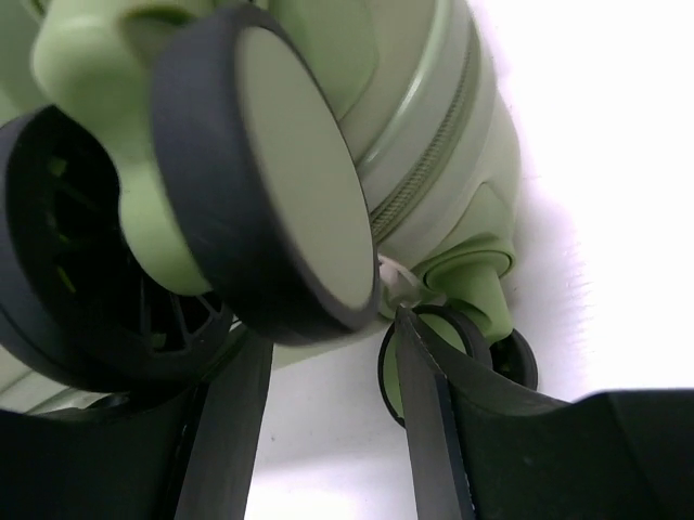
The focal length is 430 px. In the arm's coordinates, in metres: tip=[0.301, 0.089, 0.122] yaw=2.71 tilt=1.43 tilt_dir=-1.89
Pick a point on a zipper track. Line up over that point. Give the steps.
Zipper track: at (427, 168)
Spot straight below the gripper: (462, 374)
Offset right in the image ≈ 0.045 m (as if seen from straight overhead; perspective puts the point's pixel left of the landing spot)
Offset up in the image ≈ 0.035 m
Image right, in the arm's axes = (cos(yaw), sin(yaw)) = (cos(2.71), sin(2.71)) = (-0.908, 0.418)
Image up, in the arm's axes = (-sin(yaw), cos(yaw)) = (-0.418, -0.908)
Move = offset right × image right + offset up × image up = 0.045 × (-0.908, 0.418) + 0.035 × (-0.418, -0.908) = (-0.055, -0.013) m
New position = tip + move = (0.301, 0.089) + (-0.055, -0.013) = (0.246, 0.076) m
Distance to move = √((-0.055)² + (-0.013)²) = 0.057 m
Lined up before moving (within 0.02 m)? 0.057 ≥ 0.02, so no
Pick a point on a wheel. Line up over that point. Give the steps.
Wheel: at (85, 319)
Spot straight below the gripper: (462, 374)
Offset right in the image ≈ 0.018 m (as if seen from straight overhead; perspective puts the point's pixel left of the landing spot)
Offset up in the image ≈ -0.032 m (as if seen from straight overhead; perspective puts the point's pixel above the landing spot)
Image right, in the arm's axes = (cos(yaw), sin(yaw)) = (cos(2.71), sin(2.71)) = (-0.908, 0.418)
Image up, in the arm's axes = (-sin(yaw), cos(yaw)) = (-0.418, -0.908)
Move = offset right × image right + offset up × image up = 0.018 × (-0.908, 0.418) + (-0.032) × (-0.418, -0.908) = (-0.003, 0.037) m
New position = tip + move = (0.301, 0.089) + (-0.003, 0.037) = (0.298, 0.126) m
Distance to move = √((-0.003)² + 0.037²) = 0.037 m
Lined up before moving (within 0.02 m)? 0.037 ≥ 0.02, so no
